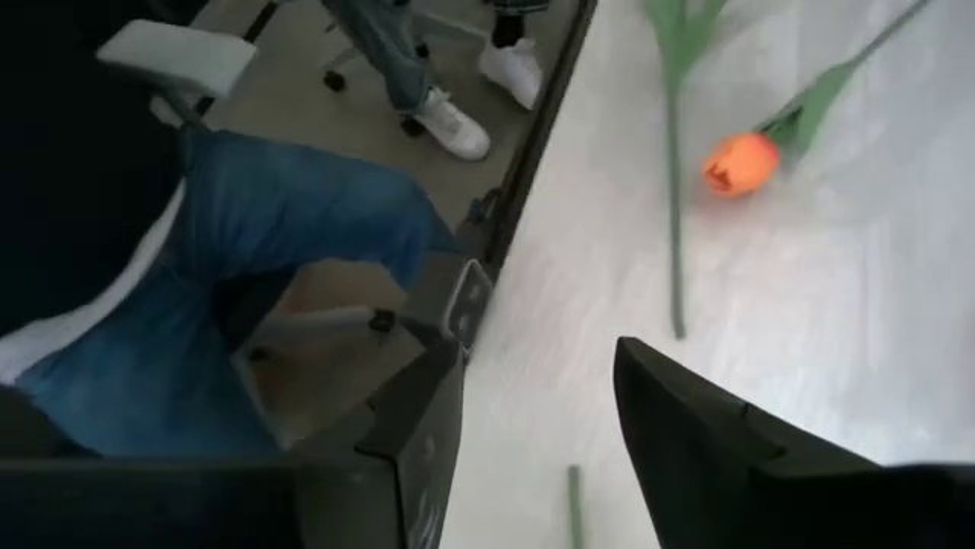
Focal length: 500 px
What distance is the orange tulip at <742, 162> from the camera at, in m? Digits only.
0.266

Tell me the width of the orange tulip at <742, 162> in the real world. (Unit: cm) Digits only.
3.9

